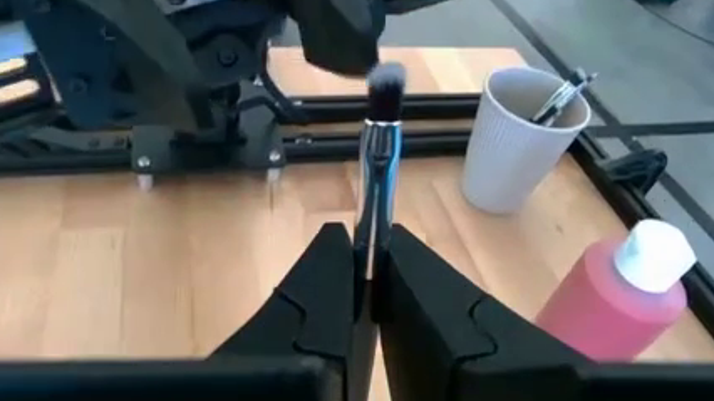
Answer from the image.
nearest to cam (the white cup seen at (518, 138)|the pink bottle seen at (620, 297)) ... the pink bottle
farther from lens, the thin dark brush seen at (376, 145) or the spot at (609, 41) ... the spot at (609, 41)
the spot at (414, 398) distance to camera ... 7.8cm
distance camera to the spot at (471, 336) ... 6.6cm
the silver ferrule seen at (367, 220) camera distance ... 9.3cm
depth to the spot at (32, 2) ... 13.4cm
